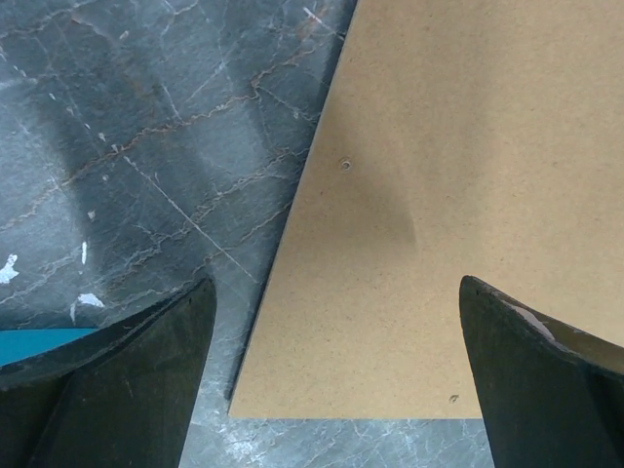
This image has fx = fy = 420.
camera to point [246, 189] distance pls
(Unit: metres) 0.144 m
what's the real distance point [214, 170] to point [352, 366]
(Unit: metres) 0.103 m
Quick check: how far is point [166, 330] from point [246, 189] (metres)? 0.055 m
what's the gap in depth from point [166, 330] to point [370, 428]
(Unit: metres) 0.100 m
